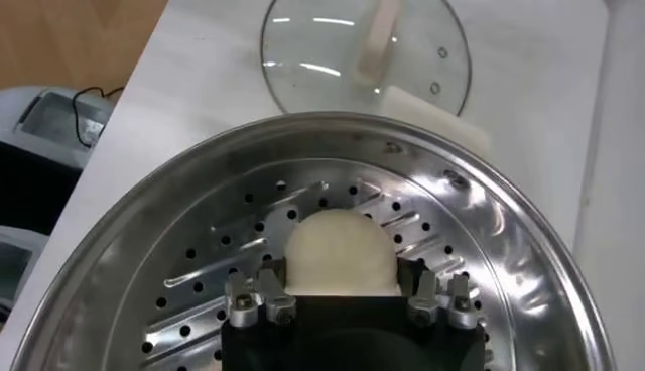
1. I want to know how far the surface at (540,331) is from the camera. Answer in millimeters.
approx. 199 millimeters
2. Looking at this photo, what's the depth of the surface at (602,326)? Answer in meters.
approx. 0.183 meters
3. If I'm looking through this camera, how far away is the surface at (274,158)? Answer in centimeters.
approx. 21.2 centimeters
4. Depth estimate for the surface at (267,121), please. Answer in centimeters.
approx. 18.4 centimeters
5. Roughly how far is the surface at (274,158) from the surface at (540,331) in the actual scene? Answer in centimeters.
approx. 19.3 centimeters
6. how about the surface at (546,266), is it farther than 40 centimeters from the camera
no
